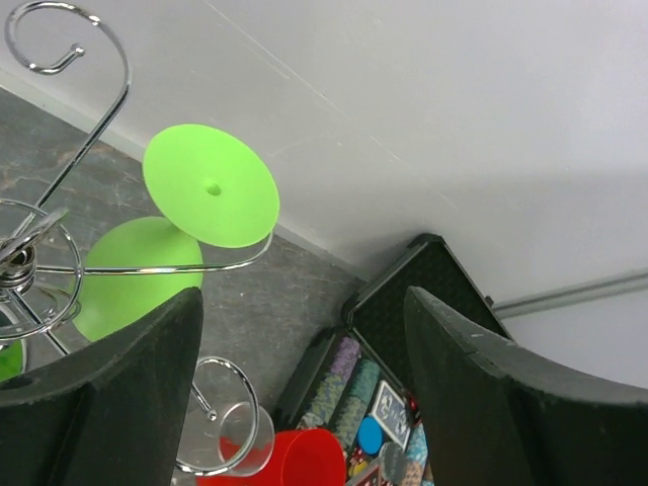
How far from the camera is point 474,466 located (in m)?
0.09

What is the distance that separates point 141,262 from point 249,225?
0.272 ft

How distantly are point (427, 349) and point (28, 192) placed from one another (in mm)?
507

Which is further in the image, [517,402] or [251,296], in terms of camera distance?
[251,296]

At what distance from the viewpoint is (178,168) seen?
0.22m

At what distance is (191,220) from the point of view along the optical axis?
0.21 meters

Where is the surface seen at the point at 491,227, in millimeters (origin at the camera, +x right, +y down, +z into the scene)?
(269, -25, 710)

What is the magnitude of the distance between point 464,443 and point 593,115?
0.54 m

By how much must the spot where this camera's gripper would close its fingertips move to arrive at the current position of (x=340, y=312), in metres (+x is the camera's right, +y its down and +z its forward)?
(0.032, 0.092, 0.555)

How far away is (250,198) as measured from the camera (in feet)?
0.77

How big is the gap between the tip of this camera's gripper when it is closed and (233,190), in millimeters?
103

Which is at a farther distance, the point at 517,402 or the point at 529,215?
the point at 529,215

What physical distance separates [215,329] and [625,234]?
2.117 feet

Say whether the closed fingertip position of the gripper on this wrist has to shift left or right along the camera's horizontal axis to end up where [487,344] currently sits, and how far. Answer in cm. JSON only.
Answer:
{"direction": "right", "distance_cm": 4.2}

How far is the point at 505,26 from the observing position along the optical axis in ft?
1.41

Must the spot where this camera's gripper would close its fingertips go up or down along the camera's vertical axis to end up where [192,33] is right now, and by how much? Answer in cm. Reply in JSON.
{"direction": "up", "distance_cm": 24.0}

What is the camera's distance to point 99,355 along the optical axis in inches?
3.43

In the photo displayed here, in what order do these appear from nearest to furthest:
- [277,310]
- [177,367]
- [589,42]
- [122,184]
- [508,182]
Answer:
[177,367]
[589,42]
[122,184]
[508,182]
[277,310]

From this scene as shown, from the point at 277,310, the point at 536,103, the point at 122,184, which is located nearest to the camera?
the point at 536,103

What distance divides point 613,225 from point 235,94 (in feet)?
1.95

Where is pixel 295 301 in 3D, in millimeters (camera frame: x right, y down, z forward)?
(-47, 93, 697)

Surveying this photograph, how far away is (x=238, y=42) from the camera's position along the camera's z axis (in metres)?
0.46

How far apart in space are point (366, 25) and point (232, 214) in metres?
0.31

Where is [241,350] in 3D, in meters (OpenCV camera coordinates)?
(-0.114, 0.149, 0.599)

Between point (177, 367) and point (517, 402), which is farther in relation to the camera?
point (177, 367)

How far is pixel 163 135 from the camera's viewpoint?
0.22 m

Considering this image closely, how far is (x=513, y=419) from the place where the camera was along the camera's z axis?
0.07 metres
